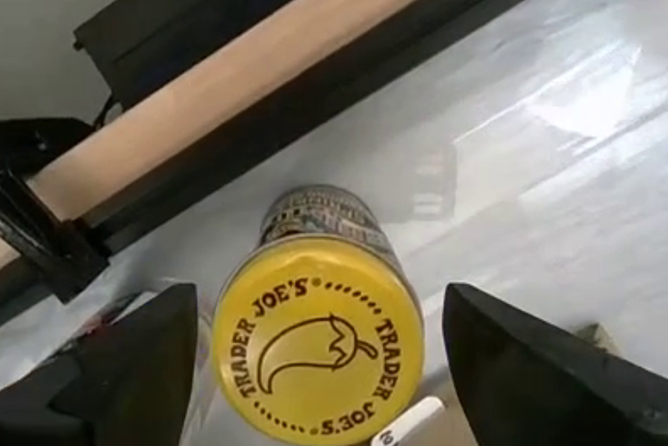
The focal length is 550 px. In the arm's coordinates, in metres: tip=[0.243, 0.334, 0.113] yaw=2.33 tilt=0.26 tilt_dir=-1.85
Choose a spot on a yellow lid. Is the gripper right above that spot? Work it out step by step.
Yellow lid: at (316, 321)
Where the gripper would land: (329, 301)
Offset right in the image ≈ -0.003 m
Offset up in the image ≈ -0.004 m
Image right, in the arm's axes = (cos(yaw), sin(yaw)) = (cos(2.33), sin(2.33)) = (-0.688, 0.725)
Image up, in the arm's axes = (-sin(yaw), cos(yaw)) = (-0.725, -0.688)
Move = offset right · image right + offset up · image up = -0.003 · (-0.688, 0.725) + (-0.004) · (-0.725, -0.688) = (0.005, 0.001) m
New position = tip + move = (0.243, 0.334) + (0.005, 0.001) = (0.248, 0.335) m
Length of the move = √(0.005² + 0.001²) = 0.005 m
Lined up (within 0.02 m)? 0.005 < 0.02, so yes
